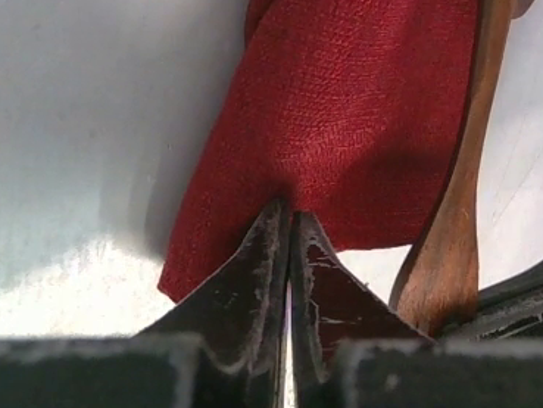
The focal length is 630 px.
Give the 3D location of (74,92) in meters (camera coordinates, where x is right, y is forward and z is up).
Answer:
(-0.034, 0.108, 0.019)

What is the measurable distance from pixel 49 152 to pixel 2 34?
0.024m

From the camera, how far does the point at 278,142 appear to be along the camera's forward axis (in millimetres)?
127

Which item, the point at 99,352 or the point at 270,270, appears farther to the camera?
the point at 270,270

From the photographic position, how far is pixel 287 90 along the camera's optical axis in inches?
4.79

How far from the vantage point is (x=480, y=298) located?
17.4 centimetres

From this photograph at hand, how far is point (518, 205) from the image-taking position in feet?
1.075

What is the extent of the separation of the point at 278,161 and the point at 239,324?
0.175 feet

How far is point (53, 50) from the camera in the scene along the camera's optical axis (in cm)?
10.2

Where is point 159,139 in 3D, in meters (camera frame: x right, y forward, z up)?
(-0.022, 0.128, 0.013)

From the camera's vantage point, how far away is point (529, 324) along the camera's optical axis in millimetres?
167

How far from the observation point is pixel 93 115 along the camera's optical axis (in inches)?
4.48

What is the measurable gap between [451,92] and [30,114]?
99 millimetres

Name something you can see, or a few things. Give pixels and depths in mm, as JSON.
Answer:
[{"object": "brown wooden utensil", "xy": [484, 86], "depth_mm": 137}]

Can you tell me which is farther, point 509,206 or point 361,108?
point 509,206

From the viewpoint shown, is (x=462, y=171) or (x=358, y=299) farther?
(x=462, y=171)

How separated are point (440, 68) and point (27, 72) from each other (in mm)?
94

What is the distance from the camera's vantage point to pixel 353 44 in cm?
12.2
